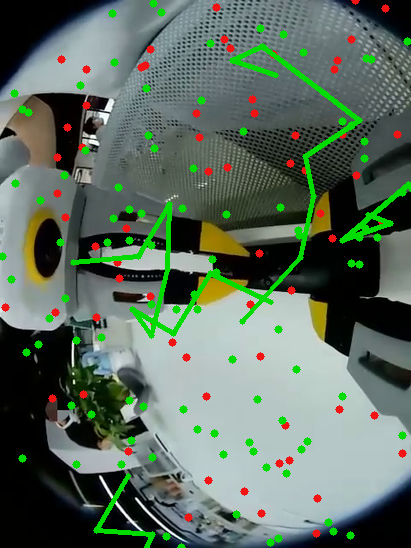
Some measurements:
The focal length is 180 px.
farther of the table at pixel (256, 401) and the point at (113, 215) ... the table at pixel (256, 401)
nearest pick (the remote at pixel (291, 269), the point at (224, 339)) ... the remote at pixel (291, 269)
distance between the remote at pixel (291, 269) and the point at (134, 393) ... 66.4 centimetres
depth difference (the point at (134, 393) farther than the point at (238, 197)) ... 27.9 centimetres
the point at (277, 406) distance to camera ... 13.8 centimetres
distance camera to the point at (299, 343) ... 13.0 centimetres
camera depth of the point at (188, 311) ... 25.4 centimetres
